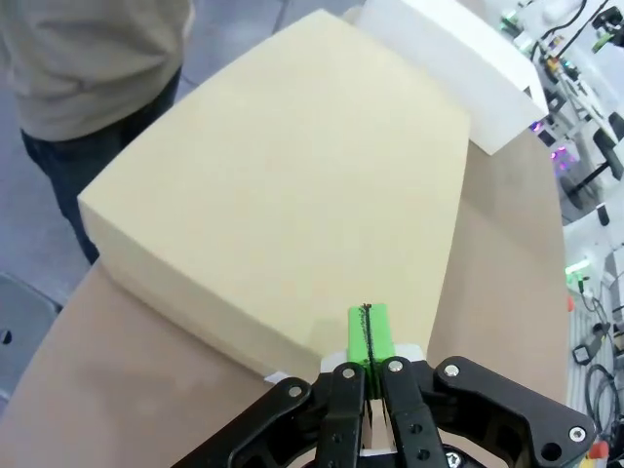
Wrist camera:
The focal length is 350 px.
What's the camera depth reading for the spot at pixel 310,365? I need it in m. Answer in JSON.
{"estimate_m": 0.189}
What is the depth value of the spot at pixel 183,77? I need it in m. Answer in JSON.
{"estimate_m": 1.527}
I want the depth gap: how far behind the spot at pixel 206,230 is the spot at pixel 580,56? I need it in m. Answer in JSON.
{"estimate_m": 1.728}
